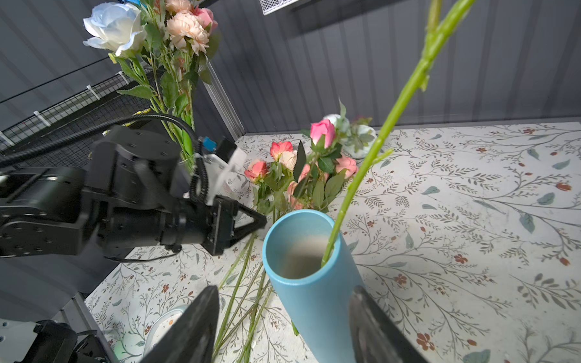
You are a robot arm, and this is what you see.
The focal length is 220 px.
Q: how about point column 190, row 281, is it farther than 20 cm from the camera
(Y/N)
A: Y.
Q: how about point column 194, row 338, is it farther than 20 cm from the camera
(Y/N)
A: N.
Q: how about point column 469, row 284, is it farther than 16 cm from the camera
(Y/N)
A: Y.
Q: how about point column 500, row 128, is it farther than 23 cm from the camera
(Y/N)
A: Y.
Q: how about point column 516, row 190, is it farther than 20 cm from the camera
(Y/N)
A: Y.
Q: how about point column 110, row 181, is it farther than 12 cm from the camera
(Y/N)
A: Y.
